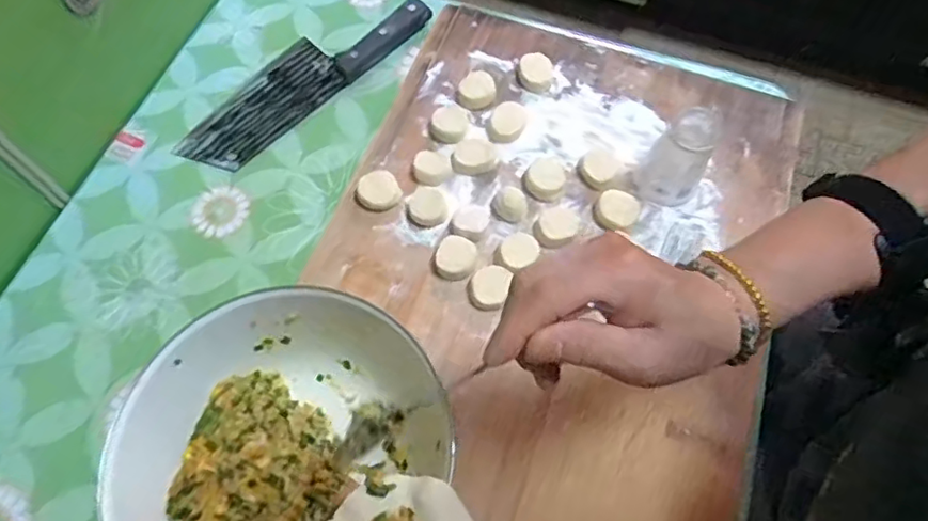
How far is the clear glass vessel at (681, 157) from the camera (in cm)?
51.6
